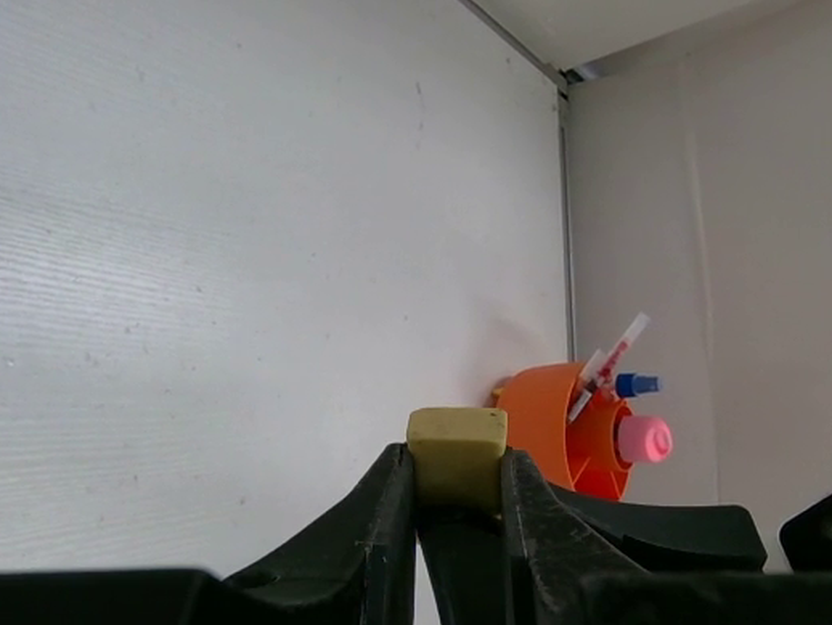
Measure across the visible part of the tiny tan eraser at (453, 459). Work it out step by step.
Real size ≈ 2.2 cm
Opposite edges: (449, 503), (459, 409)
Apparent size = sqrt((459 - 449)^2 + (503 - 409)^2) = 95 px
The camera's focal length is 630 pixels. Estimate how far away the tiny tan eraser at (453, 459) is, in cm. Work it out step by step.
Depth = focal length * real size / apparent size = 630 * 2.2 / 95 = 14.6 cm
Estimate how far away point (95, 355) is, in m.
0.32
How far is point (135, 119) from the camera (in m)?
0.34
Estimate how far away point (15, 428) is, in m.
0.29
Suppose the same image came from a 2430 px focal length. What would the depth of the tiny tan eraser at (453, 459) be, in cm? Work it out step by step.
Depth = focal length * real size / apparent size = 2430 * 2.2 / 95 = 56.3 cm
